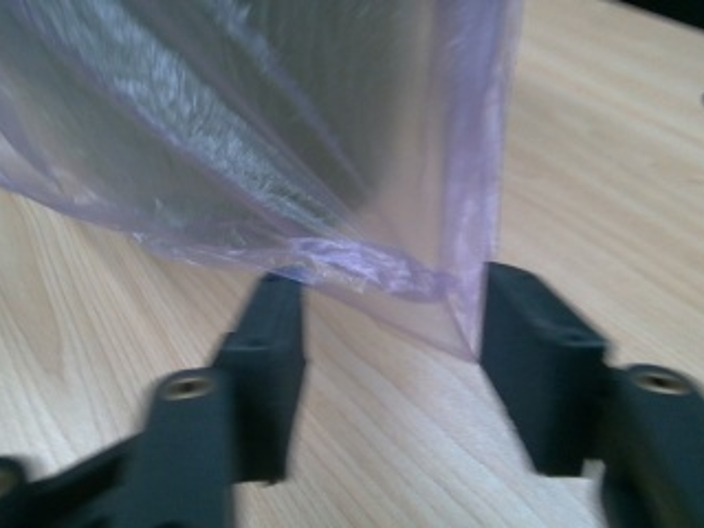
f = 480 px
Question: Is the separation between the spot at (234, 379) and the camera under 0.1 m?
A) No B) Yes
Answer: B)

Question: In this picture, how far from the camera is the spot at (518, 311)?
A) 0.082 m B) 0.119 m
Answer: A)

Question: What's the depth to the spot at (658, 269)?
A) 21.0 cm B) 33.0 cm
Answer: A)

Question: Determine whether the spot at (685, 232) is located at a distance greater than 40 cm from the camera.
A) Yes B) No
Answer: B)

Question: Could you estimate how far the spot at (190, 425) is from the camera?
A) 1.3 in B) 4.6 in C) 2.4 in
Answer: C)

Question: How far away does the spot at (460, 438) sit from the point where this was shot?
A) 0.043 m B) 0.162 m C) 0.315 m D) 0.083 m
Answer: B)

